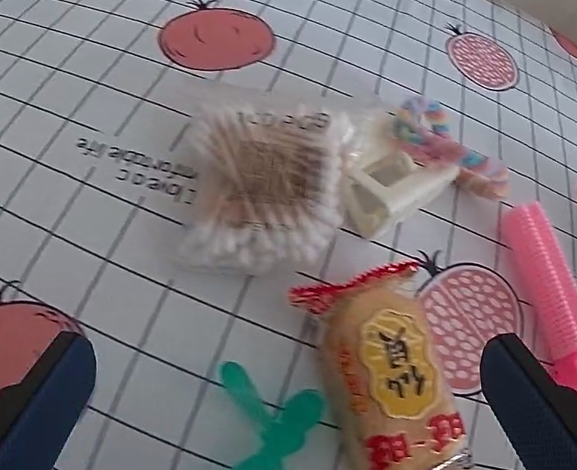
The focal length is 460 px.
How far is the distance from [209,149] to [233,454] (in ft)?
0.396

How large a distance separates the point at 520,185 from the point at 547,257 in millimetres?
67

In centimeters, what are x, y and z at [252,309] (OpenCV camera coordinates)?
(-1.5, 3.1, 19.1)

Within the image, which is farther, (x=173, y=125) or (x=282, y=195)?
(x=173, y=125)

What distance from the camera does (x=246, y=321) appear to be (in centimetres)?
18.8

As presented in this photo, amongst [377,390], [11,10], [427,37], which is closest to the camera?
[377,390]

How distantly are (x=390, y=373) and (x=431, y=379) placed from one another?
17mm

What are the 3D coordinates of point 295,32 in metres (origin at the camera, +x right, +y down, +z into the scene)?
(0.005, -0.131, 0.280)

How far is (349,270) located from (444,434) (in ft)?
0.280

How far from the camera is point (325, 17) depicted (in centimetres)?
29.5

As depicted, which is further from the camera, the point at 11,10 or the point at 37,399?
the point at 11,10

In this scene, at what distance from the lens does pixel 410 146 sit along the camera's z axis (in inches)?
8.11

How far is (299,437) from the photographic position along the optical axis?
0.161m

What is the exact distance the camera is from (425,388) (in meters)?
0.162

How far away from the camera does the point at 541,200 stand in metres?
0.259

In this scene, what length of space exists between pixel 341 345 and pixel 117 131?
0.485 ft

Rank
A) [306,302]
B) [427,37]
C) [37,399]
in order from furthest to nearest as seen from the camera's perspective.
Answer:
[427,37]
[306,302]
[37,399]

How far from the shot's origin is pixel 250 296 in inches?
7.62

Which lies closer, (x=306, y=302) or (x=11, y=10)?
(x=306, y=302)

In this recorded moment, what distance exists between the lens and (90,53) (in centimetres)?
23.8

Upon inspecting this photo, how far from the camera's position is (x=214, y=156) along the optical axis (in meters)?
0.182

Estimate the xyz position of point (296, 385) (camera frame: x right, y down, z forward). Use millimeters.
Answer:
(3, 61, 180)

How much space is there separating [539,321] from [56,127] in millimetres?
270
